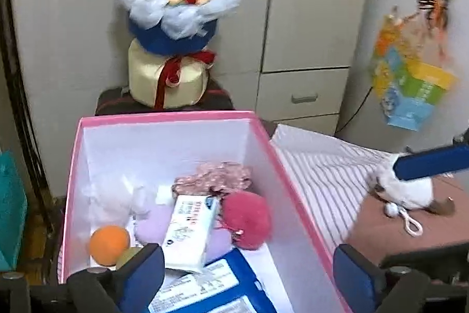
So between the orange ball and the pink pompom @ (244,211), which one is the smaller item in reality? The orange ball.
If you use the orange ball as a reference, is the pink pompom on the left or the right in the photo? Right.
